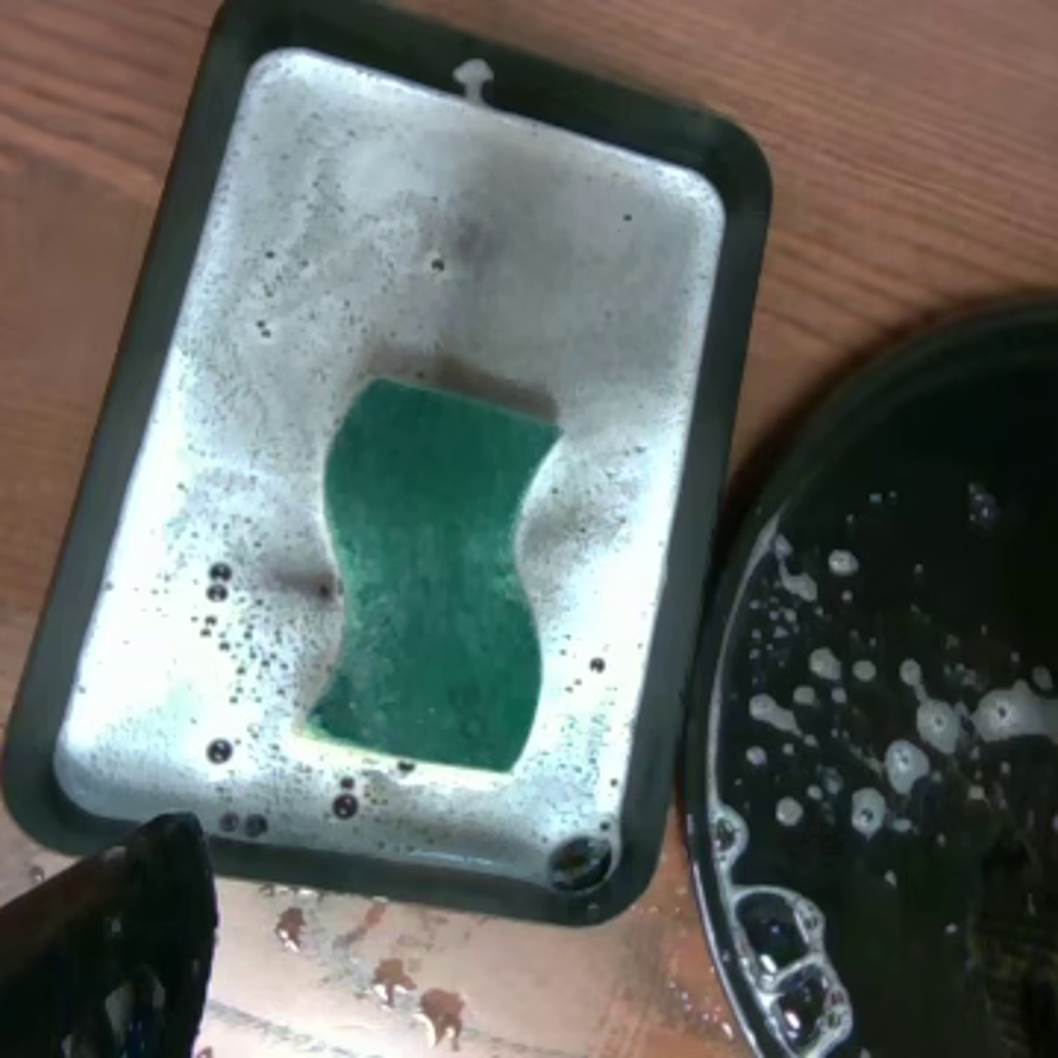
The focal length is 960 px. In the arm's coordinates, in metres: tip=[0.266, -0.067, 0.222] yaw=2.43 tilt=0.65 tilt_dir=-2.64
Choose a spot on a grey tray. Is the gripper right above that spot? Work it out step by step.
Grey tray: at (501, 295)
Spot straight below the gripper: (417, 738)
Offset right in the picture ≈ 0.025 m
Offset up in the picture ≈ 0.149 m
Picture right, in the arm's axes = (cos(yaw), sin(yaw)) = (cos(2.43), sin(2.43)) = (-0.757, 0.653)
Picture up, in the arm's axes = (-sin(yaw), cos(yaw)) = (-0.653, -0.757)
Move = offset right * picture right + offset up * picture up = 0.025 * (-0.757, 0.653) + 0.149 * (-0.653, -0.757) = (-0.116, -0.096) m
Target = tip + move = (0.266, -0.067) + (-0.116, -0.096) = (0.150, -0.163) m
Length of the move = sqrt((-0.116)^2 + (-0.096)^2) = 0.151 m
Lined up (within 0.02 m)? 0.151 >= 0.02, so no
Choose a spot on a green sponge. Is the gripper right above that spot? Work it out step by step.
Green sponge: at (430, 574)
Spot straight below the gripper: (417, 738)
Offset right in the picture ≈ 0.001 m
Offset up in the picture ≈ 0.049 m
Picture right, in the arm's axes = (cos(yaw), sin(yaw)) = (cos(2.43), sin(2.43)) = (-0.757, 0.653)
Picture up, in the arm's axes = (-sin(yaw), cos(yaw)) = (-0.653, -0.757)
Move = offset right * picture right + offset up * picture up = 0.001 * (-0.757, 0.653) + 0.049 * (-0.653, -0.757) = (-0.033, -0.036) m
Target = tip + move = (0.266, -0.067) + (-0.033, -0.036) = (0.233, -0.103) m
Length of the move = sqrt((-0.033)^2 + (-0.036)^2) = 0.049 m
Lined up (within 0.02 m)? 0.049 >= 0.02, so no
